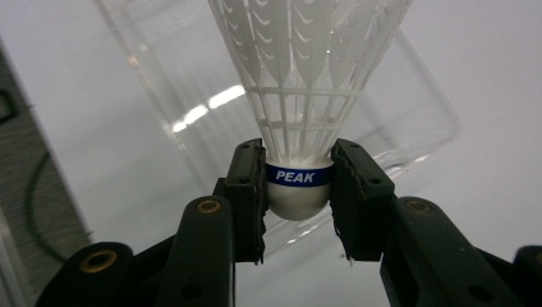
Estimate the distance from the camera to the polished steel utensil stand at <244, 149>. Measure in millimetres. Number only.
no polished steel utensil stand in view
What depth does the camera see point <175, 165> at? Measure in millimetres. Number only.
240
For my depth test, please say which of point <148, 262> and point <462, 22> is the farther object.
point <462, 22>
